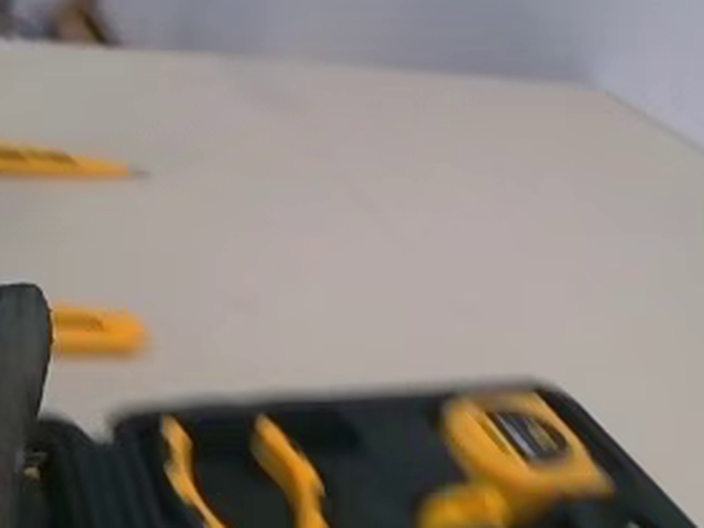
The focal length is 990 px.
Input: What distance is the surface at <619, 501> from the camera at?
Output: roughly 34.7cm
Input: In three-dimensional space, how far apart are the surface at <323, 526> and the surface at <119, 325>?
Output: roughly 15.6cm
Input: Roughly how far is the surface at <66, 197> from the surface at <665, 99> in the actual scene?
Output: roughly 58.1cm
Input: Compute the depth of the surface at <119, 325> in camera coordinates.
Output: roughly 42.1cm
